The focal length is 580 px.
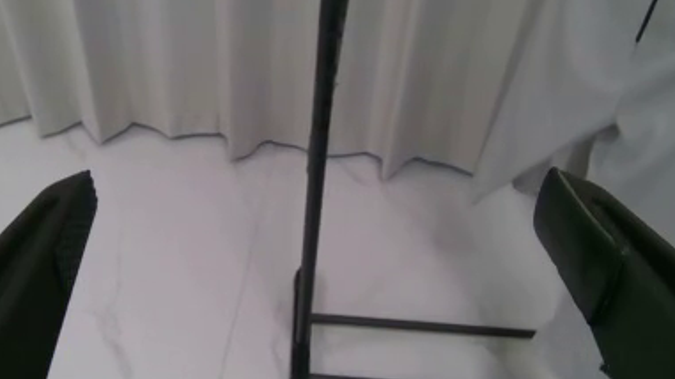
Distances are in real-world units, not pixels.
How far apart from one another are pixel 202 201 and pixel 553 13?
96.9cm

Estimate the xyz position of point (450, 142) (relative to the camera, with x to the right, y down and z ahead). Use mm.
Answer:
(304, -127, 1622)

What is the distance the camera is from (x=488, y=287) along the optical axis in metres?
1.355

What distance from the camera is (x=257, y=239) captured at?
1390 mm

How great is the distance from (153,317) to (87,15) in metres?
0.772

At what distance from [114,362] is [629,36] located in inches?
39.88

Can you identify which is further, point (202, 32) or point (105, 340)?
point (202, 32)

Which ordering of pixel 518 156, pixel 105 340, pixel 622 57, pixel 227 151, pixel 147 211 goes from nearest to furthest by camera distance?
pixel 622 57 → pixel 518 156 → pixel 105 340 → pixel 147 211 → pixel 227 151

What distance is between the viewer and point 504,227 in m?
1.526

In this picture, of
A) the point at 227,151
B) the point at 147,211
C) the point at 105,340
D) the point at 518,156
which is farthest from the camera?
the point at 227,151

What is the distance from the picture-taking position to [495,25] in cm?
138.3

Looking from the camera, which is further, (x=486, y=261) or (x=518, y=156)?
(x=486, y=261)

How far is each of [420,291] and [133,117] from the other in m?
0.960

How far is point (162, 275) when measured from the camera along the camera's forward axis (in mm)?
1265

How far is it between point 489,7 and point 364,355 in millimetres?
826

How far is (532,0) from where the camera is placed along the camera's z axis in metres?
1.309

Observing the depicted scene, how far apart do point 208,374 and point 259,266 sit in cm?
30.3

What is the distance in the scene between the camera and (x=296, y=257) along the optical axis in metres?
1.358

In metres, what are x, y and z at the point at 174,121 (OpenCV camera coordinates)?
(-0.469, -0.196, 1.611)

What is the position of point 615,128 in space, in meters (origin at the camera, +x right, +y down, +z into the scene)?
(0.359, -0.079, 0.794)

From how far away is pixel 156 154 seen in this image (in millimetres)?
1595

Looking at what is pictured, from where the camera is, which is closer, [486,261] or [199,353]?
[199,353]

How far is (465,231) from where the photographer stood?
58.93 inches
